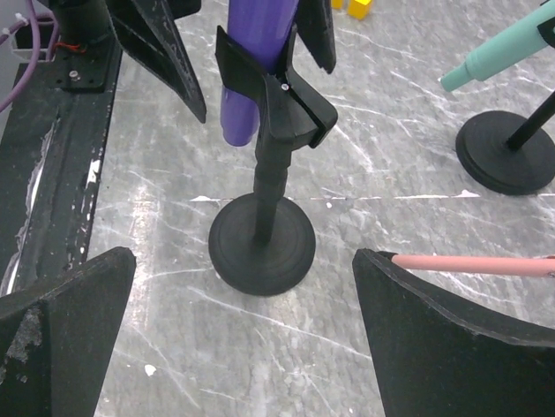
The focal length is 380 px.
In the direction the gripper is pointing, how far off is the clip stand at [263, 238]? Around 13.5 cm
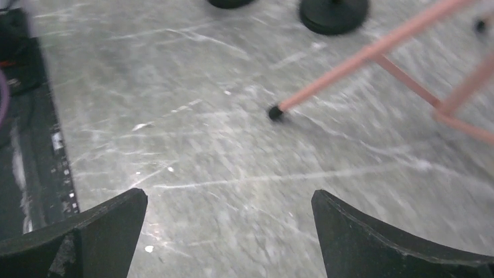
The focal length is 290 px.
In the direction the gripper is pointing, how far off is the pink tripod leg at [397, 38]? Around 16.2 cm
